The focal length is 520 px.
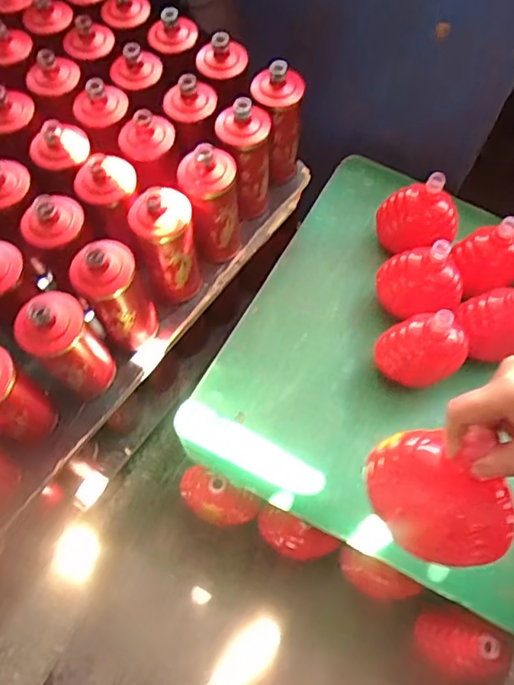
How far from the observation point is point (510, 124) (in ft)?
3.728

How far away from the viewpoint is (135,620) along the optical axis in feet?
2.872

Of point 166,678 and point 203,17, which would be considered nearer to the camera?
point 166,678

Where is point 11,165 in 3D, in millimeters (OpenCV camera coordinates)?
(-334, -241, 712)

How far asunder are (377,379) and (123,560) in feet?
1.743

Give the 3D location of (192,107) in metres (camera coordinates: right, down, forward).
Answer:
(-0.098, -0.355, 0.792)

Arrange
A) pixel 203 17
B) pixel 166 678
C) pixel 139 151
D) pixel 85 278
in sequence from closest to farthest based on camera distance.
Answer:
1. pixel 85 278
2. pixel 139 151
3. pixel 166 678
4. pixel 203 17

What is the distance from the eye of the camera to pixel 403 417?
83.5cm

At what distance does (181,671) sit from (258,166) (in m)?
0.823

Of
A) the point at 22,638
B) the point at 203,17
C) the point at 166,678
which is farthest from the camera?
the point at 203,17

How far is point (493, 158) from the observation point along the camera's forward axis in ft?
4.089

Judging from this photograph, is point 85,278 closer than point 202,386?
Yes

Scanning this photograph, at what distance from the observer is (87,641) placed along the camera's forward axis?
0.869 meters

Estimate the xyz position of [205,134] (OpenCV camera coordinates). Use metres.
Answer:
(-0.078, -0.316, 0.794)

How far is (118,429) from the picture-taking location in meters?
0.953

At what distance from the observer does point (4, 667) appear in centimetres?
94.5

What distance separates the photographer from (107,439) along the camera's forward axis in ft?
3.139

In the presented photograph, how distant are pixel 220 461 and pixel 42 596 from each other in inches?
20.80

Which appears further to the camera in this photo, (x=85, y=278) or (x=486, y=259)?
(x=486, y=259)

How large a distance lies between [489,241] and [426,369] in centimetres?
22.8

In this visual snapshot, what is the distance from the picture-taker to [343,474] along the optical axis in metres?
0.800

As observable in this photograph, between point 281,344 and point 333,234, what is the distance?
269mm

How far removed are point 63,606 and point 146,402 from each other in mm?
418
